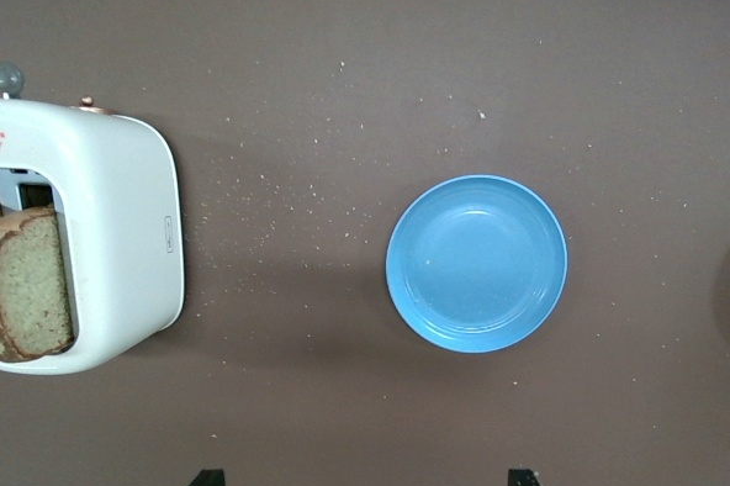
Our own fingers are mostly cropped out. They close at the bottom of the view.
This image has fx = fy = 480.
Given the bread slice at 33,296 and the blue plate at 477,249, the closer one to the gripper is the bread slice.
The forward offset of the toaster at 91,163 from the gripper's fingertips along the gripper's axis is 22 centimeters.
To line up with the toaster at 91,163, the gripper must shift left.
In the wrist view, the vertical jog that puts the tool tip in line with the toaster at 91,163 is 15 centimeters up.
